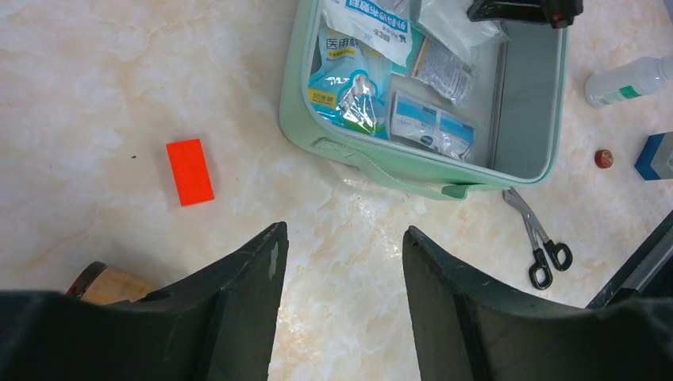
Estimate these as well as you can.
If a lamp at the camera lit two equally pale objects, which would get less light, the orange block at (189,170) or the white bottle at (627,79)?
The white bottle
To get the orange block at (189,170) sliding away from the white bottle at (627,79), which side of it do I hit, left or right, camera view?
Right
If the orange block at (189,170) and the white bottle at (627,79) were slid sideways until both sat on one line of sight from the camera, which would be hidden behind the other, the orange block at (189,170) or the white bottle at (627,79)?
The white bottle
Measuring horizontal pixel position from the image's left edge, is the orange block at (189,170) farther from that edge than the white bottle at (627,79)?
No
